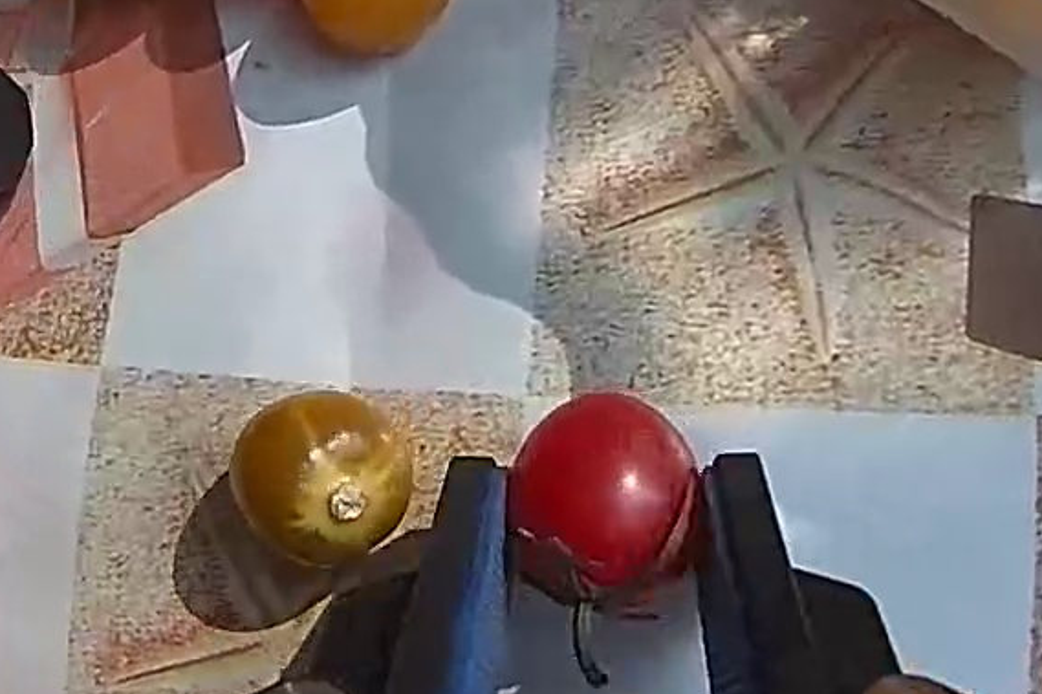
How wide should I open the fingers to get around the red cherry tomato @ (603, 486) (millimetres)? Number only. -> 20
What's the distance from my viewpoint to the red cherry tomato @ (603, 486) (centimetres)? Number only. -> 11.4
